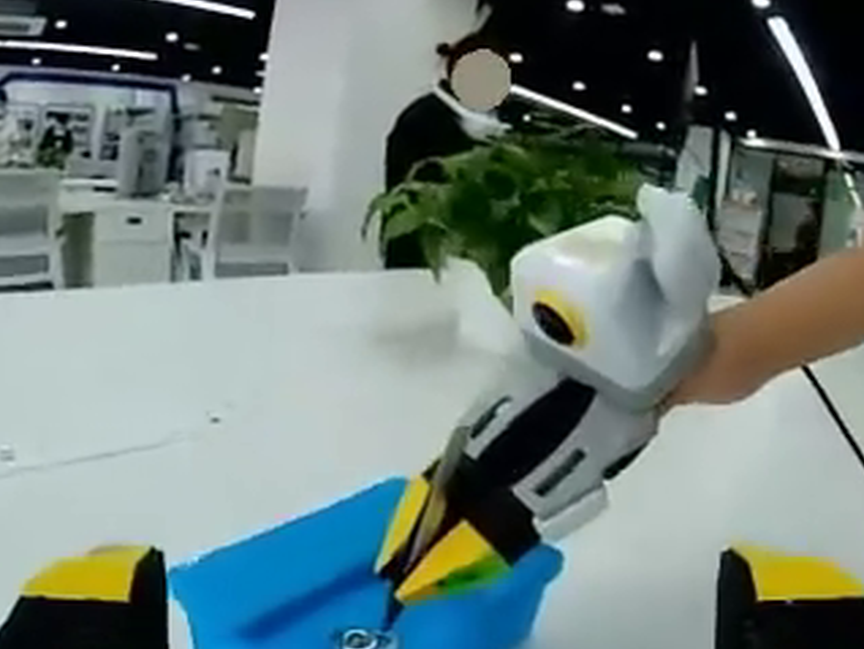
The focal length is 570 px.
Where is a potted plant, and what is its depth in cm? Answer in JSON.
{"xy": [520, 188], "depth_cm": 74.3}
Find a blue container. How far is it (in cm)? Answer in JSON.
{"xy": [267, 601], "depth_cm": 26.2}
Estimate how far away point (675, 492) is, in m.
0.446
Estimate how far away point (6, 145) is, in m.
4.099
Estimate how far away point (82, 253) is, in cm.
230.1
